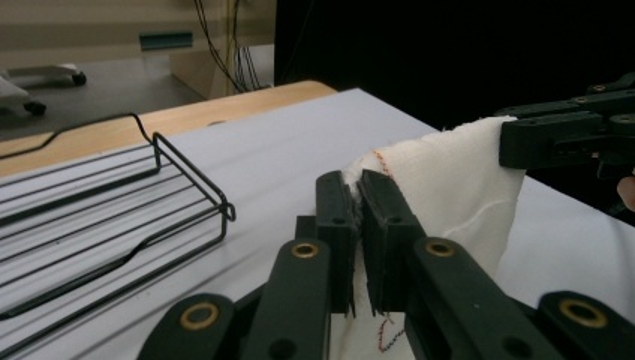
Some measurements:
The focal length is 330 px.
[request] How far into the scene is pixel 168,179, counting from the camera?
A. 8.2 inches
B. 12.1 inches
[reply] B
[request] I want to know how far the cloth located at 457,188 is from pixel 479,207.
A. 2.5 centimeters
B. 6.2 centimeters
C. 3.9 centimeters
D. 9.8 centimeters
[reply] A
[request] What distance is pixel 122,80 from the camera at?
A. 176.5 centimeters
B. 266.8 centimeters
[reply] A
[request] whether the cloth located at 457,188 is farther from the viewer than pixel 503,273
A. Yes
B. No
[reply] B
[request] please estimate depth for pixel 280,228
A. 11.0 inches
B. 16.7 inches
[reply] A
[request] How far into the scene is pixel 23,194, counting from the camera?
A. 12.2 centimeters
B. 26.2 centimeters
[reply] B
